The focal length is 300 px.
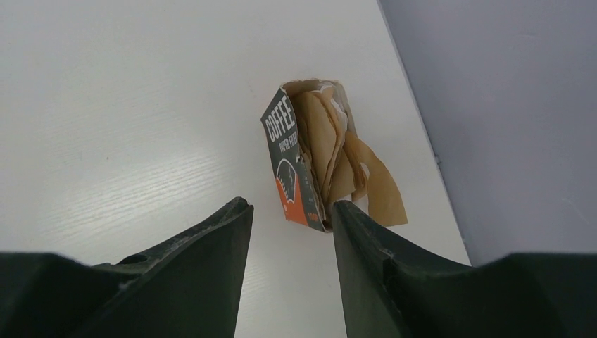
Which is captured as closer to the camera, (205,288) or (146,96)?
(205,288)

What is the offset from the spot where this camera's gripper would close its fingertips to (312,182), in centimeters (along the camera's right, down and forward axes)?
(1.6, -0.5, 11.2)

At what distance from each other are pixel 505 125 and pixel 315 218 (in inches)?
10.21

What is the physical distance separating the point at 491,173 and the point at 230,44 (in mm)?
378

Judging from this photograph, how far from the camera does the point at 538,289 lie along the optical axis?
3.1cm

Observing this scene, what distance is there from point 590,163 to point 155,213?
1.479 feet

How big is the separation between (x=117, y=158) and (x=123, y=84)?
3.50 inches

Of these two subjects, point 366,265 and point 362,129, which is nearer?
point 366,265

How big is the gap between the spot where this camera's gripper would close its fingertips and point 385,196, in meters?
0.117

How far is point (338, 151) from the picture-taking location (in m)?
0.222

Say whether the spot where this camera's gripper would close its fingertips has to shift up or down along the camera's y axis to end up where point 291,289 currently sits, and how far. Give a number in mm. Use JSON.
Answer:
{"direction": "down", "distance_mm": 138}

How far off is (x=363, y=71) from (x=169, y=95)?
0.845 ft

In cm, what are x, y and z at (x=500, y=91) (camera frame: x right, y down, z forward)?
(23.2, -8.6, 34.1)

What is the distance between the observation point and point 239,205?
0.130 meters

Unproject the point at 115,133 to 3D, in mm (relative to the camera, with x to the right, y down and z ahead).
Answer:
(-213, -40, 357)

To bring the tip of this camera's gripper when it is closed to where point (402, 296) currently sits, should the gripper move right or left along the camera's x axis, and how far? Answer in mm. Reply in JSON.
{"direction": "right", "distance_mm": 23}

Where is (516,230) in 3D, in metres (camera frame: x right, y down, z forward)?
(0.284, 0.081, 0.387)

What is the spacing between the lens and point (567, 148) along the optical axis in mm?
293

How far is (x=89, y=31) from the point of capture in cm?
35.6

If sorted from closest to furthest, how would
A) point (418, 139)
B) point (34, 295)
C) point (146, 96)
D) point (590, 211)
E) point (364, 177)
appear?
point (34, 295), point (364, 177), point (590, 211), point (146, 96), point (418, 139)

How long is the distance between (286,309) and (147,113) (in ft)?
0.979

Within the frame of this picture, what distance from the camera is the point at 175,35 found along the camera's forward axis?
375mm

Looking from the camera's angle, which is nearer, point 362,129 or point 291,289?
point 291,289

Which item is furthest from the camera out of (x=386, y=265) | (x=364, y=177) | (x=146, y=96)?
(x=146, y=96)

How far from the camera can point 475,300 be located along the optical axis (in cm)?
4.1

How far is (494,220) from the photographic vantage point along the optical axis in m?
0.417

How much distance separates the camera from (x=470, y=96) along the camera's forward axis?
383 mm
